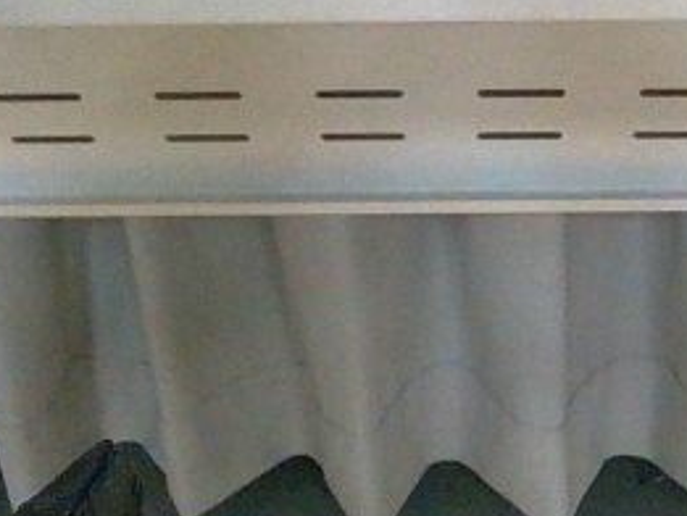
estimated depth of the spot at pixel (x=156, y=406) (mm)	803
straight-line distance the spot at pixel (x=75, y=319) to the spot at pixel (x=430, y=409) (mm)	264
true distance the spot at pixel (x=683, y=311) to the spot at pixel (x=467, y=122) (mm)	260
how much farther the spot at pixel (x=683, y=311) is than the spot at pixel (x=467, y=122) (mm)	162
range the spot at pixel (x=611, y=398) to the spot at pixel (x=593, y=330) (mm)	56
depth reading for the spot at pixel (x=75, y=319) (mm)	770
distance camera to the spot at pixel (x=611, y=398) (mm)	762
